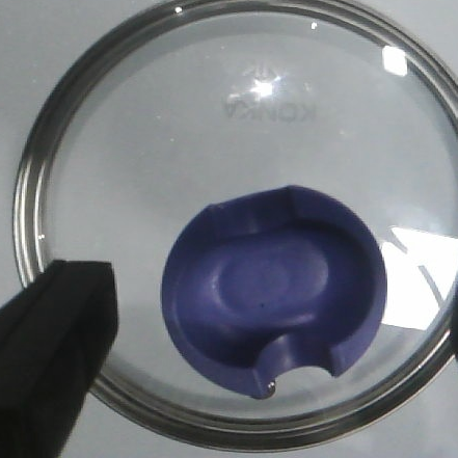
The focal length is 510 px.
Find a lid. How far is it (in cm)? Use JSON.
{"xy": [232, 91], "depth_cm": 18.2}
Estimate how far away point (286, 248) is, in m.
0.145
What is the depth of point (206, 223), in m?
0.132
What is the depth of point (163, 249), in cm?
19.2
